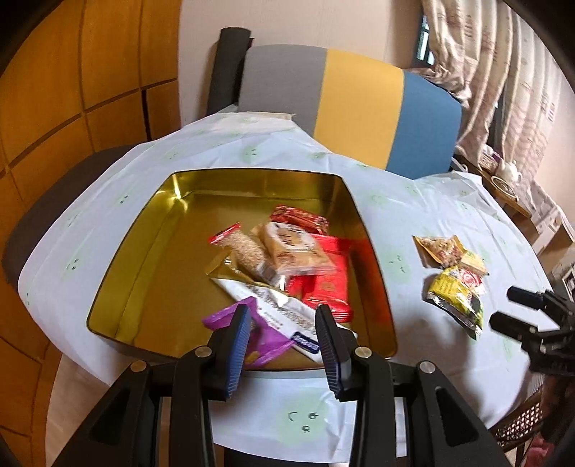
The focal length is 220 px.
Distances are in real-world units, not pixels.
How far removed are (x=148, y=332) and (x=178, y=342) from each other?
0.125ft

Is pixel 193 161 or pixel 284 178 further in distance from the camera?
pixel 193 161

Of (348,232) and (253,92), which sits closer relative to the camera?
(348,232)

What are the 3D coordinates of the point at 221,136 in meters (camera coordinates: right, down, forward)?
(-0.172, -0.322, 0.545)

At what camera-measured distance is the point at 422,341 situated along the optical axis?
0.670 ft

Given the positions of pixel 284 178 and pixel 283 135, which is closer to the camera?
pixel 284 178

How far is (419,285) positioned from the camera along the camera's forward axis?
0.259 meters

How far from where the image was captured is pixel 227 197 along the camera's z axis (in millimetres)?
350

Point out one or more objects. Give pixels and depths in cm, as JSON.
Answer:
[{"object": "square gold metal tin", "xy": [151, 259], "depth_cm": 25.5}, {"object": "long white-and-gold packet", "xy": [272, 305], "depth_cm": 20.7}, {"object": "orange-brown pouch", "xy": [445, 252], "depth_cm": 28.0}, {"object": "yellow foil pouch", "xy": [456, 294], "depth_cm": 22.4}, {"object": "purple wrapper", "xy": [262, 334], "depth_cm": 18.2}, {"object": "pale blue cloth-covered desk", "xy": [431, 347], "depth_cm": 19.9}]

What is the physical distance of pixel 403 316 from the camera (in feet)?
0.742

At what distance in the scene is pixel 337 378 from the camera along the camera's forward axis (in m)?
0.067

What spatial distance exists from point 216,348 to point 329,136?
3.410 feet

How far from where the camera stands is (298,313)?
20.0cm

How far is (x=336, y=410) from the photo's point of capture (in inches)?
6.17

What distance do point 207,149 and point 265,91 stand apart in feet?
2.028

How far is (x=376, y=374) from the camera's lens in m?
0.062

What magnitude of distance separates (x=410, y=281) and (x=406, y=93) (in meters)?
0.984

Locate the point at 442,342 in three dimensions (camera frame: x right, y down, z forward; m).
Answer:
(0.200, 0.114, 0.203)
